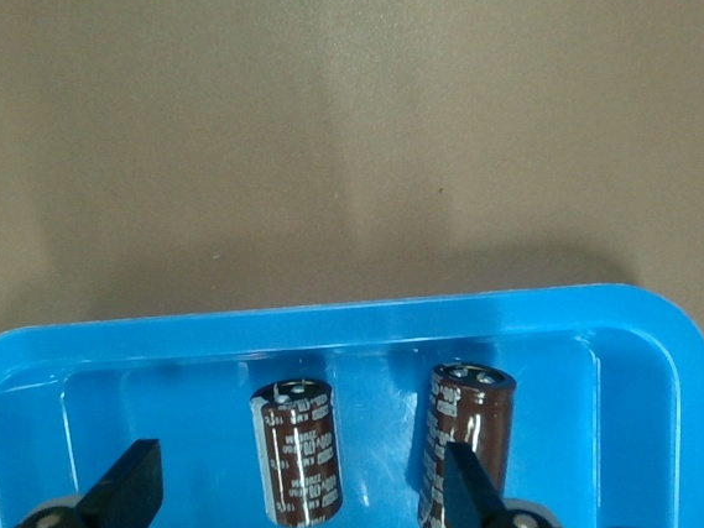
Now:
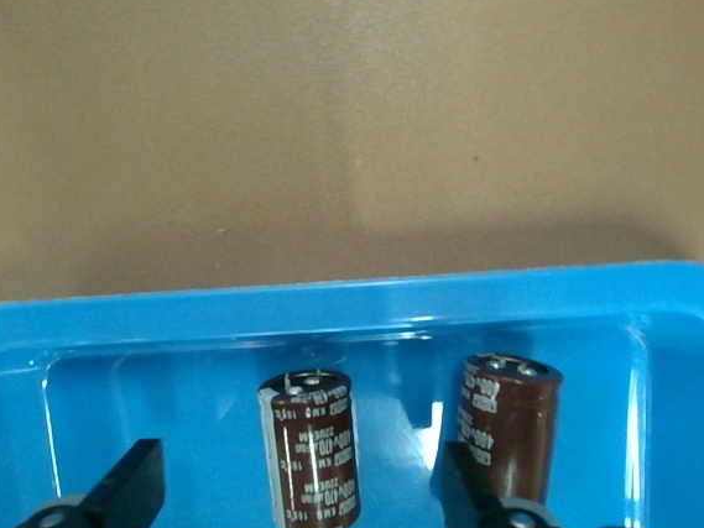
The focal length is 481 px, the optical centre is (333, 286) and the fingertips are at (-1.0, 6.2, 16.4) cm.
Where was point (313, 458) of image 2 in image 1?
[299, 457]
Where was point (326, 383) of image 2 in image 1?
[309, 392]
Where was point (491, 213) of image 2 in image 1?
[456, 237]
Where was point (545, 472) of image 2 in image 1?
[501, 467]
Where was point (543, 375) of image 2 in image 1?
[499, 382]
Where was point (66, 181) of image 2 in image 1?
[76, 214]
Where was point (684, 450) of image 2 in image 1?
[627, 445]
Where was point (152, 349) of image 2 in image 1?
[157, 362]
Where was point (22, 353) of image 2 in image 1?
[43, 369]
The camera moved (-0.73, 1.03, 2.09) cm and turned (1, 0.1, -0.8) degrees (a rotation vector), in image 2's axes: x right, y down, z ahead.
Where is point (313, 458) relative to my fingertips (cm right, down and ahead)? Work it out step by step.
In image 1: (299, 457)
Lens distortion: small
With the camera's turn undone = (299, 457) rotated by (-1, -0.1, 0.8) degrees = (295, 466)
Shift in x = 295 − 313 = -18 px
Pixels from centre = 295 − 333 = -38 px
Depth = (focal length × move right − pixels from centre × move ahead) / shift = (481 × (-0.73) − (-38) × 2.09) / (-18) = (-351.13 − (-79.42)) / (-18) = -271.71 / (-18) = 15.1 cm
Right of the camera = (x − centre x) × depth / focal length = (313 − 333) × 15.1 / 481 = -0.6 cm
Down from the camera = (y − centre y) × depth / focal length = (458 − 286) × 15.1 / 481 = 5.4 cm
From the fingertips = (right, down, depth) − fingertips = (-0.6, 5.4, 15.1) − (-1.0, 6.2, 16.4) = (0.4, -0.8, -1.3) cm
If I closed now, would that point be between the fingertips? yes
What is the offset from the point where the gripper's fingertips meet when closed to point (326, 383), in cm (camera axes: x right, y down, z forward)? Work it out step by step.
In image 1: (309, 392)
Lens distortion: small
With the camera's turn undone = (309, 392) rotated by (-1, -0.1, 0.8) degrees = (307, 400)
Shift in x = 307 − 326 = -19 px
Pixels from centre = 307 − 333 = -26 px
Depth = (focal length × move right − pixels from centre × move ahead) / shift = (481 × (-0.73) − (-26) × 2.09) / (-19) = (-351.13 − (-54.34)) / (-19) = -296.79 / (-19) = 15.6 cm
Right of the camera = (x − centre x) × depth / focal length = (326 − 333) × 15.6 / 481 = -0.2 cm
Down from the camera = (y − centre y) × depth / focal length = (383 − 286) × 15.6 / 481 = 3.1 cm
From the fingertips = (right, down, depth) − fingertips = (-0.2, 3.1, 15.6) − (-1.0, 6.2, 16.4) = (0.8, -3.1, -0.8) cm
If I closed now, would that point be between the fingertips? no
